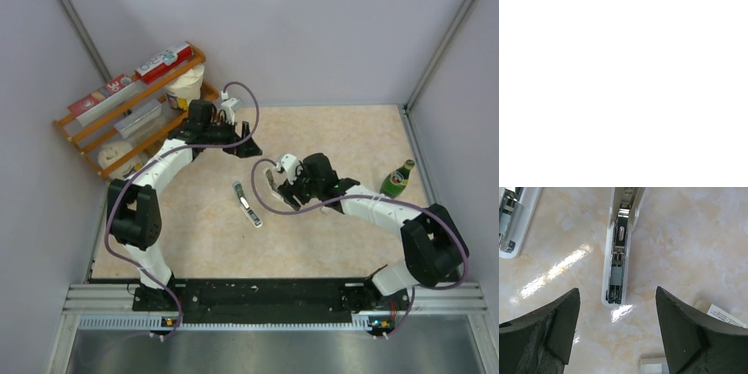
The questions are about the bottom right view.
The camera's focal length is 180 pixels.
Operator: Fingertips: closer than 1.7 inches to the opened stapler near 620,244? (yes/no)
Robot: no
